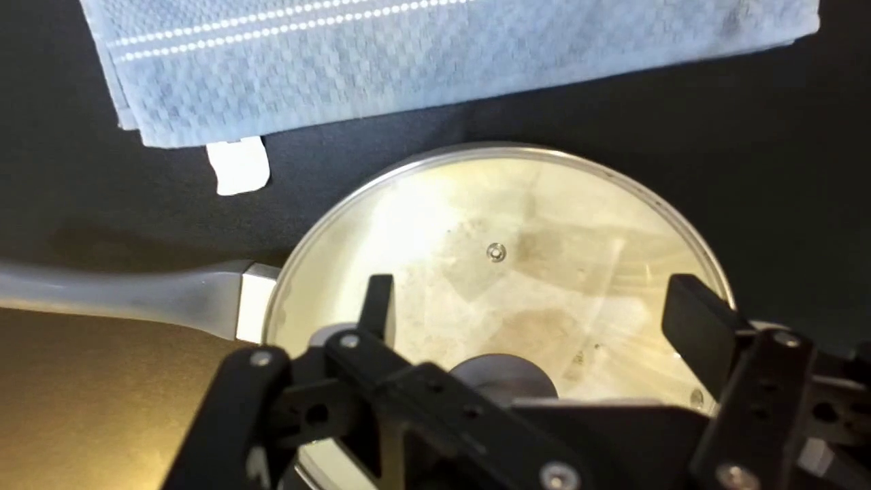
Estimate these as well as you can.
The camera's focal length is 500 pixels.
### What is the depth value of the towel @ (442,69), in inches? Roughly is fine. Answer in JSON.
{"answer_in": 12}

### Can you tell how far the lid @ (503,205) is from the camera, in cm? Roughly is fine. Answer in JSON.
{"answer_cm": 33}

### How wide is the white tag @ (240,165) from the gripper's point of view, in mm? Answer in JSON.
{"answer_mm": 37}

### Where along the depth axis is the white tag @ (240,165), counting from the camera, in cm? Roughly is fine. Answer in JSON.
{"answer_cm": 32}

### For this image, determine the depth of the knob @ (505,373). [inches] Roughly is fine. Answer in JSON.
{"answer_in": 10}

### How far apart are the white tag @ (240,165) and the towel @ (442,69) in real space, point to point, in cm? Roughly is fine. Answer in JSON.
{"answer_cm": 14}

